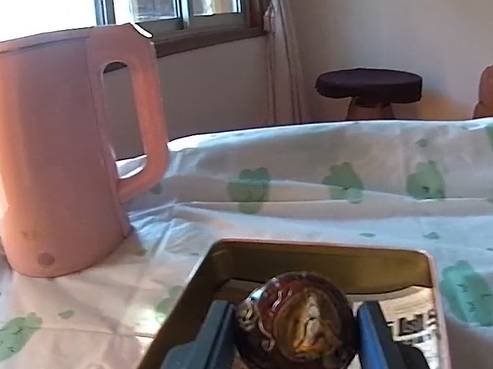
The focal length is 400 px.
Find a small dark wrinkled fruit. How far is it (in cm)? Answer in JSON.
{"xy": [297, 338], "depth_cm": 10.3}
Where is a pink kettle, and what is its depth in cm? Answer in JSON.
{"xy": [58, 194], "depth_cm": 30.2}
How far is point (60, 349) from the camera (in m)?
0.234
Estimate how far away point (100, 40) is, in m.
0.291
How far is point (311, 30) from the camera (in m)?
2.402
